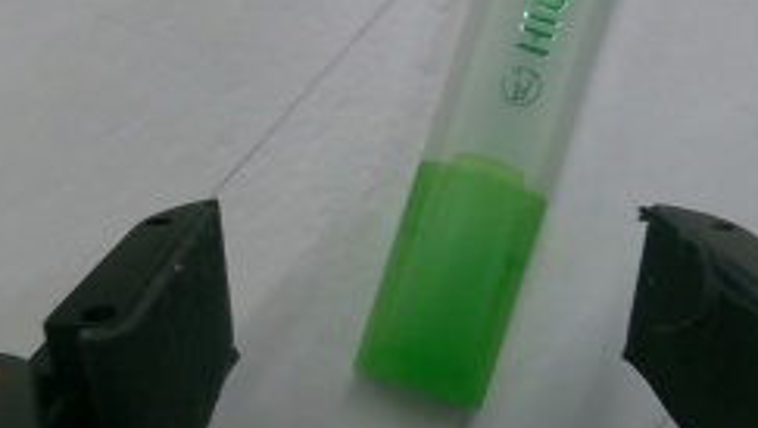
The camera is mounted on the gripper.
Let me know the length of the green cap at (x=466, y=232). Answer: 0.041 m.
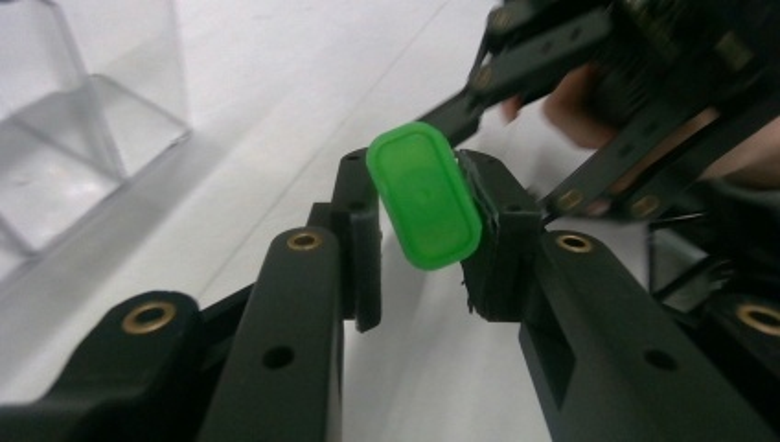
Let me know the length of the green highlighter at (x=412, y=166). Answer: 0.031 m.
